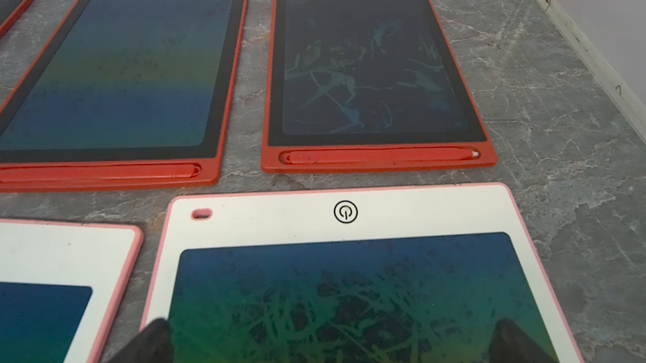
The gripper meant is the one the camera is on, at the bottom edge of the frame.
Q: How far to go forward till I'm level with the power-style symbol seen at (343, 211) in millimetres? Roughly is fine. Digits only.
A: 96
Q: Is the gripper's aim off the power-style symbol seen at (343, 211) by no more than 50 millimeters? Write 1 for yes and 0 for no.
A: 1
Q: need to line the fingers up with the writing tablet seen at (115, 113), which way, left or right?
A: left
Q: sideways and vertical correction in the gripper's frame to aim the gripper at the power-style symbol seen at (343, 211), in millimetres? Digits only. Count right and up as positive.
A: (8, -33)
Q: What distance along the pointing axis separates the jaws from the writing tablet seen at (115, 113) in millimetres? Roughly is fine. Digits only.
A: 154
